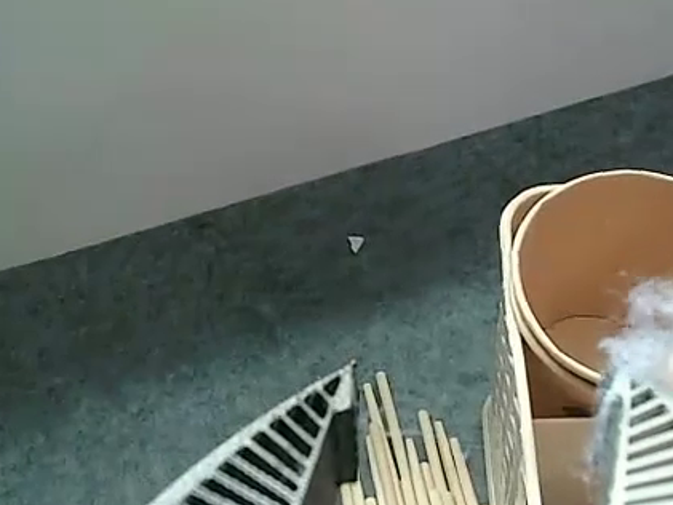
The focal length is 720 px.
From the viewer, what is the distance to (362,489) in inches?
13.61

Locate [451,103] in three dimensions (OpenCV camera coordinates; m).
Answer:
(0.069, -0.090, 0.434)

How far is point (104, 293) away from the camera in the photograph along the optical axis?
444mm

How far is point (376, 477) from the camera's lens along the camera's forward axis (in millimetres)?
347

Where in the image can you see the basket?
(509,422)

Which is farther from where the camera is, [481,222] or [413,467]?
[481,222]

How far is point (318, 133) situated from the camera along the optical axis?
43.0 centimetres

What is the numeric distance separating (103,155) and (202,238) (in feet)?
0.253

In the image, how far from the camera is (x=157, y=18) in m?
0.344

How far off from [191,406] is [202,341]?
39 millimetres

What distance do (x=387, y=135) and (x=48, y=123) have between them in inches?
7.35

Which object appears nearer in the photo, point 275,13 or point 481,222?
point 275,13

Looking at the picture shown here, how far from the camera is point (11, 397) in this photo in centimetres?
41.6

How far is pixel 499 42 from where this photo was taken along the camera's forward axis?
0.403 metres

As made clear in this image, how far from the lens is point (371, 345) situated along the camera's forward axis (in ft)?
1.287

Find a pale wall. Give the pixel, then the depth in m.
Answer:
[288, 37], 0.369 m

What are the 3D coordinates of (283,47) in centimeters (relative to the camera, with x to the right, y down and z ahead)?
(-2.6, -10.4, 37.3)

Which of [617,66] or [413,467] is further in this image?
[617,66]
